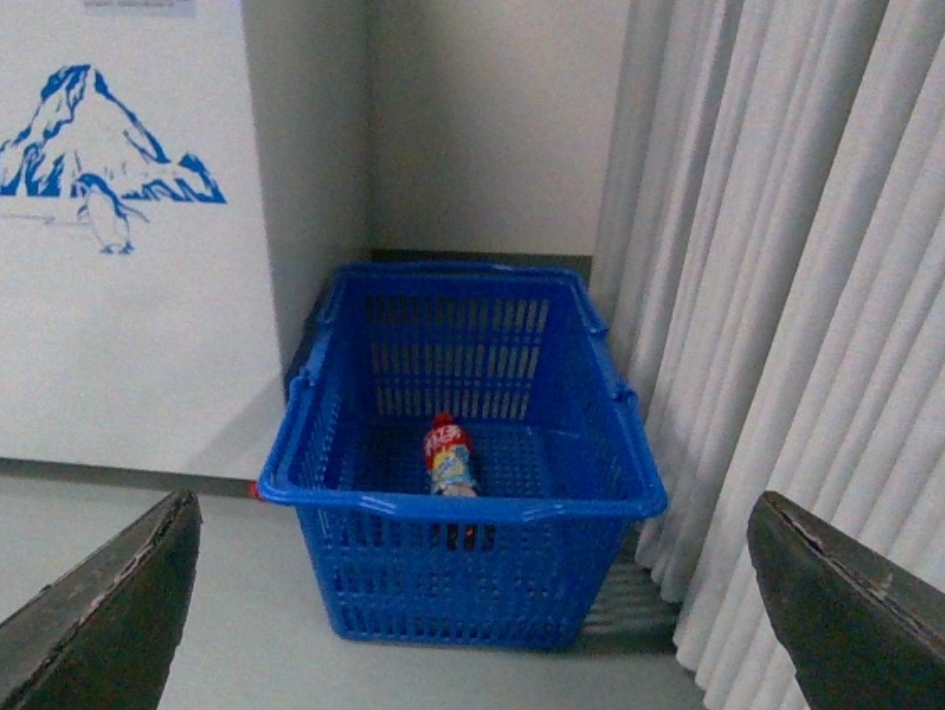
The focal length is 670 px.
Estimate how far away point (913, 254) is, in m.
0.371
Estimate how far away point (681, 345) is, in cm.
69.7
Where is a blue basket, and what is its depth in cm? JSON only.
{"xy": [498, 347], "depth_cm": 93.3}
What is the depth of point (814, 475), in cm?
46.3
